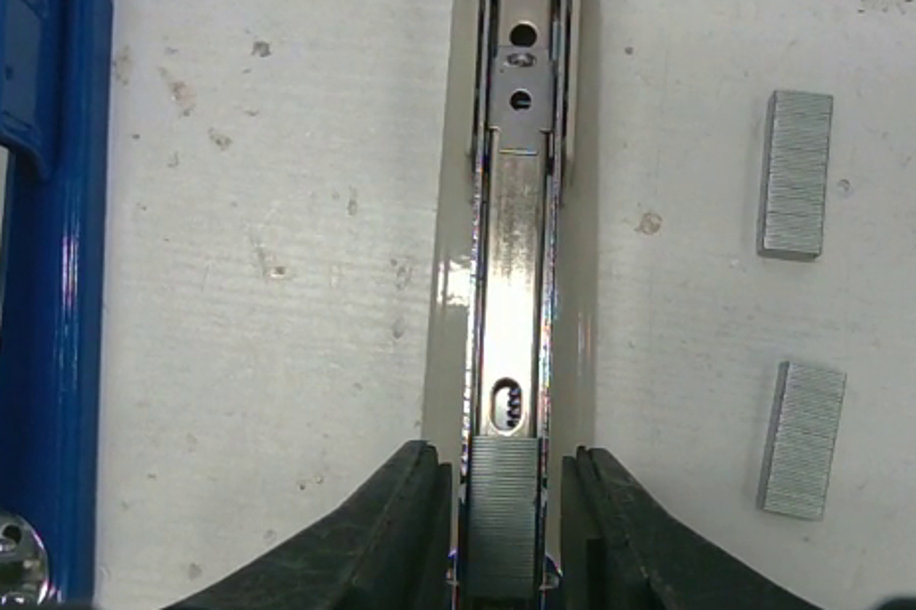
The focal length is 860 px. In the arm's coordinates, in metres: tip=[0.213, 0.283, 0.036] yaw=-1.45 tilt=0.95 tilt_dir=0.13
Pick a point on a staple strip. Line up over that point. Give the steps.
Staple strip: pixel (504, 502)
Where the gripper would land: (504, 459)
Gap right in the image ≈ 0.000 m
Gap up in the image ≈ -0.007 m
Image right, in the arm's axes = (cos(yaw), sin(yaw)) = (cos(-1.45), sin(-1.45)) = (0.121, -0.993)
Image up, in the arm's axes = (-sin(yaw), cos(yaw)) = (0.993, 0.121)
Move = gap right * image right + gap up * image up = 0.000 * (0.121, -0.993) + (-0.007) * (0.993, 0.121) = (-0.007, -0.001) m
Target = tip + move = (0.213, 0.283) + (-0.007, -0.001) = (0.206, 0.282) m
Length of the move = sqrt((-0.007)^2 + (-0.001)^2) = 0.007 m
Already lined up (within 0.02 m)? 0.007 < 0.02, so yes
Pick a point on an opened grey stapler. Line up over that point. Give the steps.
Opened grey stapler: pixel (520, 180)
Where the gripper would land: (504, 459)
Gap right in the image ≈ 0.002 m
Gap up in the image ≈ 0.052 m
Image right, in the arm's axes = (cos(yaw), sin(yaw)) = (cos(-1.45), sin(-1.45)) = (0.121, -0.993)
Image up, in the arm's axes = (-sin(yaw), cos(yaw)) = (0.993, 0.121)
Move = gap right * image right + gap up * image up = 0.002 * (0.121, -0.993) + 0.052 * (0.993, 0.121) = (0.052, 0.004) m
Target = tip + move = (0.213, 0.283) + (0.052, 0.004) = (0.265, 0.287) m
Length of the move = sqrt(0.052^2 + 0.004^2) = 0.052 m
Already lined up (within 0.02 m)? 0.052 >= 0.02, so no
